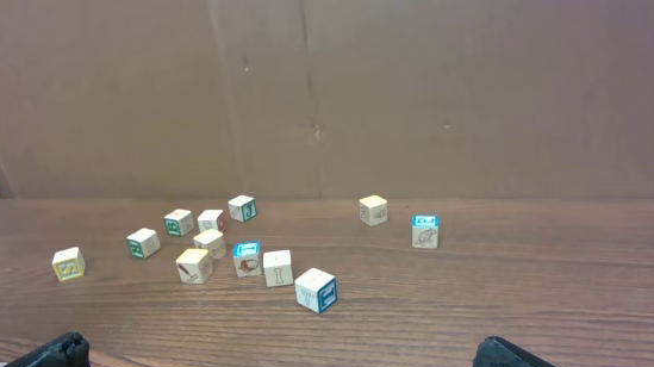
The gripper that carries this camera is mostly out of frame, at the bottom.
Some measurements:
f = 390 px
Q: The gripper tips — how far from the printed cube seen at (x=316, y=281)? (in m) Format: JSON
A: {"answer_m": 0.299}
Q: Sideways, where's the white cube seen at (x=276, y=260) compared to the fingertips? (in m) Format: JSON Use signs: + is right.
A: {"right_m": -0.018}
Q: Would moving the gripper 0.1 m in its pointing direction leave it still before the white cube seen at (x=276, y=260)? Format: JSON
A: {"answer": true}
